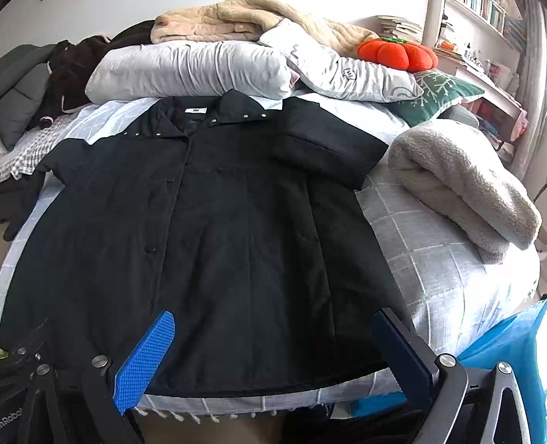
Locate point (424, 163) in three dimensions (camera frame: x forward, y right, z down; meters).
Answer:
(0.292, 0.219, -0.089)

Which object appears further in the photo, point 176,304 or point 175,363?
point 176,304

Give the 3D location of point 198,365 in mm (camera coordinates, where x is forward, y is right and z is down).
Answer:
(191, -72, 136)

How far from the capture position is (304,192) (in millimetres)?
374

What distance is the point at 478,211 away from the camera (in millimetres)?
239

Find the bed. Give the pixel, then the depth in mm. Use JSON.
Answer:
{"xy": [446, 263], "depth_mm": 262}

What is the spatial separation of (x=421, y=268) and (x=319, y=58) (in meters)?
0.775

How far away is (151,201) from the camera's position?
351 millimetres

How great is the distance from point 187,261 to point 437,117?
86.4 centimetres

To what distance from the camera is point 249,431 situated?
40.9 centimetres

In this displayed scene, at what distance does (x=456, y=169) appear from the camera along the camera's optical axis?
0.250m

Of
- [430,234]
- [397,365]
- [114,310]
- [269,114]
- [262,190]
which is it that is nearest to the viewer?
[397,365]

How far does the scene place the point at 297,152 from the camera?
41.3 centimetres

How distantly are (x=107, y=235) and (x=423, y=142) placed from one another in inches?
19.52

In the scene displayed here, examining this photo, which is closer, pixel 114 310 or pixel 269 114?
pixel 114 310

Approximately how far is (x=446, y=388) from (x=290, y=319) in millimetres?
202

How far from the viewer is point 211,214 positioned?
33.8 centimetres

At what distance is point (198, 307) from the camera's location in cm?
23.8
